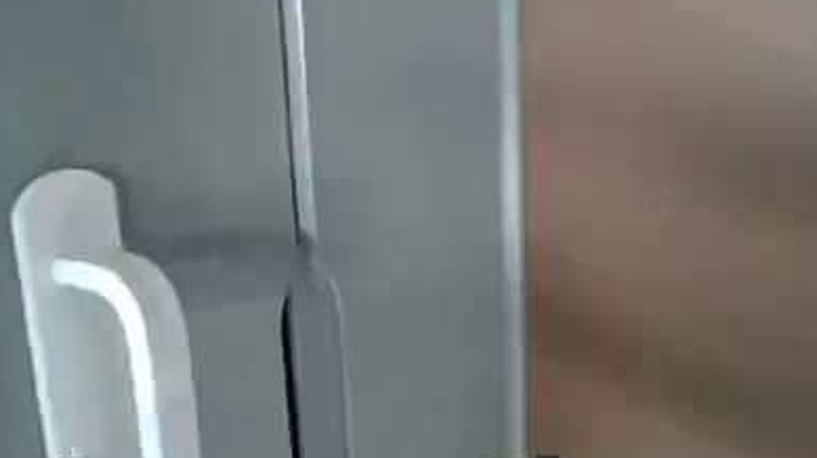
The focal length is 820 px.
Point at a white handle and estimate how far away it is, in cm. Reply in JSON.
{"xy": [112, 375], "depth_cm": 21.1}
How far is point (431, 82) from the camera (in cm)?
33.5
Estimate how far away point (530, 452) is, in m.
0.44
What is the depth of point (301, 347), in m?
0.28
